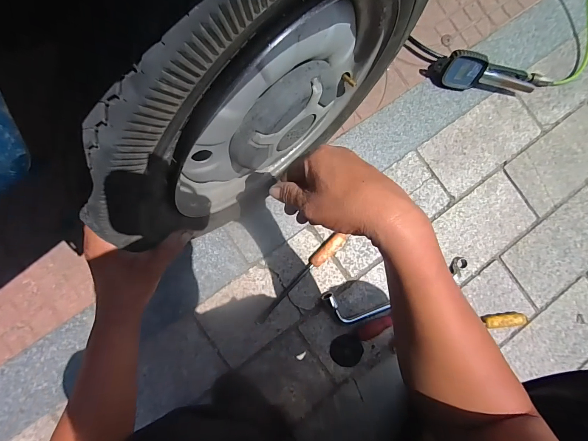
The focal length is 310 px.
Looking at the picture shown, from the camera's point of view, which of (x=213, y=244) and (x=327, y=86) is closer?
(x=327, y=86)

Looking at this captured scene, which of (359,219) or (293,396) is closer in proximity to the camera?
(359,219)

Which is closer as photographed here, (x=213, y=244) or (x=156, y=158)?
(x=156, y=158)

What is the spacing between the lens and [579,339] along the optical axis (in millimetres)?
695

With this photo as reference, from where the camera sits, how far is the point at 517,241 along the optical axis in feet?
2.323

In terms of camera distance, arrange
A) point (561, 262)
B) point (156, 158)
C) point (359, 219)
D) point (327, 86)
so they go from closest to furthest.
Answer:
point (156, 158), point (359, 219), point (327, 86), point (561, 262)

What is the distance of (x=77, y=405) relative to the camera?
0.322 meters

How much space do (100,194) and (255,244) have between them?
1.467 feet

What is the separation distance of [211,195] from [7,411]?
0.581 m

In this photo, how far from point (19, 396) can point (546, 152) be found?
48.38 inches

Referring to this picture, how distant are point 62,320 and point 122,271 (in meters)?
0.386

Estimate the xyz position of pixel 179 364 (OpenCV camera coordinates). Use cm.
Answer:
(-22.8, 28.7, 61.0)

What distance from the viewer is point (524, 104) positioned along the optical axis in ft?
2.431

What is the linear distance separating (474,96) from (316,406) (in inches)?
31.11

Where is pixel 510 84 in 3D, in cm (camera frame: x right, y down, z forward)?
(50.5, -31.7, 71.3)

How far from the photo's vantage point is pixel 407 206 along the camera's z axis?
0.257 meters

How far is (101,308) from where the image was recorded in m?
0.347

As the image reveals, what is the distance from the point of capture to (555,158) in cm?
73.7

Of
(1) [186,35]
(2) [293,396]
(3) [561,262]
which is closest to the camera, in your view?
(1) [186,35]

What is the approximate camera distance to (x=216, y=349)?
62.2 cm

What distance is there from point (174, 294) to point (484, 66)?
0.834 metres

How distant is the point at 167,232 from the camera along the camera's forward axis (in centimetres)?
34.0

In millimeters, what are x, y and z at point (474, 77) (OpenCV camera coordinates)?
(413, -326, 699)
